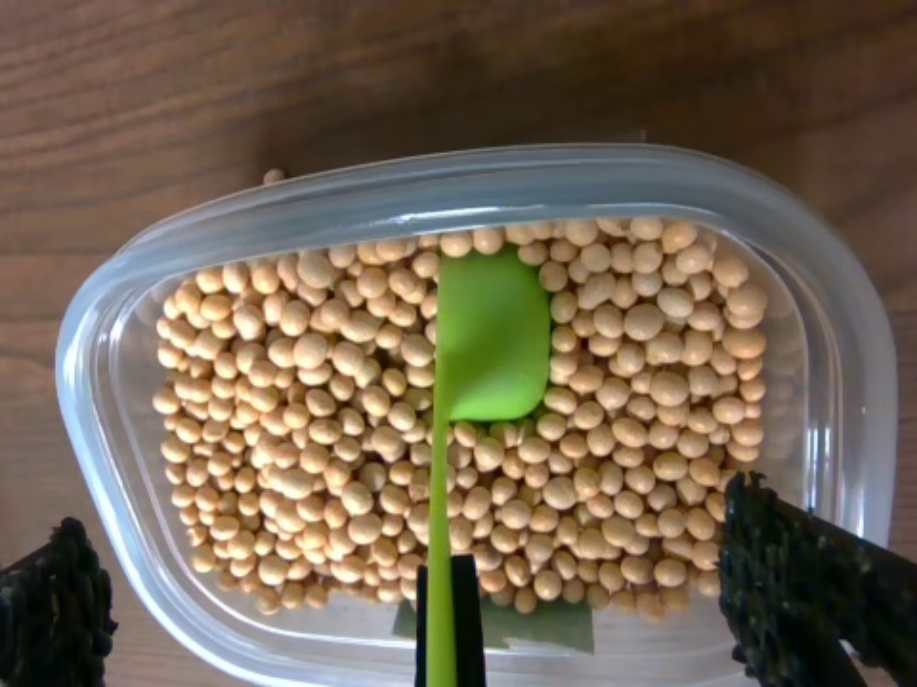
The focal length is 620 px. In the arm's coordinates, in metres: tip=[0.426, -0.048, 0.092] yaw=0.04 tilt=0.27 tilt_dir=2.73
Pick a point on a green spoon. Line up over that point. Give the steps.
Green spoon: pixel (491, 378)
Where the gripper would land: (445, 426)
Offset right in the picture ≈ 0.011 m
Offset up in the picture ≈ 0.014 m
Picture right, in the arm's axes = (cos(yaw), sin(yaw)) = (cos(0.04), sin(0.04)) = (0.999, 0.040)
Picture up, in the arm's axes = (-sin(yaw), cos(yaw)) = (-0.040, 0.999)
Move = offset right × picture right + offset up × picture up = 0.011 × (0.999, 0.040) + 0.014 × (-0.040, 0.999) = (0.010, 0.014) m
New position = tip + move = (0.426, -0.048) + (0.010, 0.014) = (0.436, -0.034) m
Length of the move = √(0.010² + 0.014²) = 0.017 m
Lined up before the move (within 0.02 m)? 0.017 < 0.02, so yes
